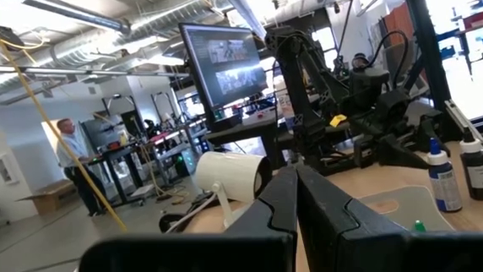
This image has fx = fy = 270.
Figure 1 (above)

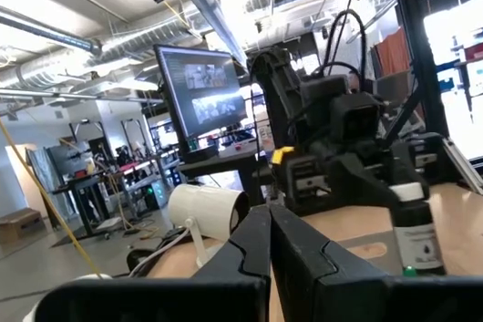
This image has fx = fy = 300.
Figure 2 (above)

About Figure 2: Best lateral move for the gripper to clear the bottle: left.
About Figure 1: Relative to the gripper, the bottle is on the right.
